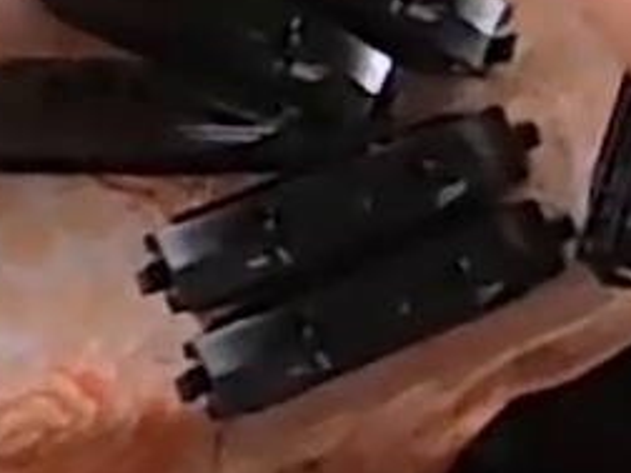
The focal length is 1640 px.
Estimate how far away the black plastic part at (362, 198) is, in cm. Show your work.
Opposite edges: (141, 289), (536, 141)
Physical size ≈ 8.1 cm
Apparent size = √((536 − 141)² + (289 − 141)²) = 422 px
Depth = focal length × physical size ÷ apparent size = 1640 × 8.1 ÷ 422 = 31.5 cm
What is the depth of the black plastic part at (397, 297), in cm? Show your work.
Opposite edges: (181, 396), (567, 227)
Physical size ≈ 8.1 cm
Apparent size = √((567 − 181)² + (396 − 227)²) = 421 px
Depth = focal length × physical size ÷ apparent size = 1640 × 8.1 ÷ 421 = 31.6 cm
